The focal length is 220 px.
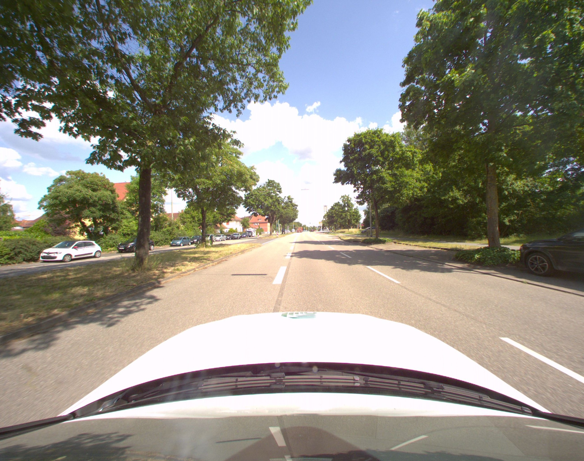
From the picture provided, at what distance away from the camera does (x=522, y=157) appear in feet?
31.2

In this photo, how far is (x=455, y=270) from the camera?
8.21 meters

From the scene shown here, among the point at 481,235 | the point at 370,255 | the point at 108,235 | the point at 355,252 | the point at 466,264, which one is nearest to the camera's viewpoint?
the point at 466,264

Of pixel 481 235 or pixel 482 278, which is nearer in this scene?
pixel 482 278

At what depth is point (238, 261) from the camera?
11.5 metres

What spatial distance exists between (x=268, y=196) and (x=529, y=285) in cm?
4812

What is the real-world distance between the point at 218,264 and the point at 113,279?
4214 mm

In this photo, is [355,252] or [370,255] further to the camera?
[355,252]

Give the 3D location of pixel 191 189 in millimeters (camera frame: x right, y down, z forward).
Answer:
(-8747, -3261, 18309)

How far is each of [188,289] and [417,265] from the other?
9034mm

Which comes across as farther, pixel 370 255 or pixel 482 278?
pixel 370 255

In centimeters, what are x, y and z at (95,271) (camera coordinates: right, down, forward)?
(-786, 163, 855)

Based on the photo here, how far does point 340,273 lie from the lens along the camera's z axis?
26.0 feet

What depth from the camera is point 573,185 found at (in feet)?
64.3

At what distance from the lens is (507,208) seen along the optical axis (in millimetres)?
18944

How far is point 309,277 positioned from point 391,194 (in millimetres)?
15949

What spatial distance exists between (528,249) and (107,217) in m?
31.9

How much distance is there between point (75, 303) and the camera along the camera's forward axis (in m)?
4.51

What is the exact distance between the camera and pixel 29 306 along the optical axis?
440cm

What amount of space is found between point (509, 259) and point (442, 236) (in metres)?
18.6

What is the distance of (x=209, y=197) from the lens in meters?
17.8

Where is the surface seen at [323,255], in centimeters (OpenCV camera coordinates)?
(173, 165, 1393)

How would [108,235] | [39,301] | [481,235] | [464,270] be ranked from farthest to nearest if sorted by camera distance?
1. [108,235]
2. [481,235]
3. [464,270]
4. [39,301]
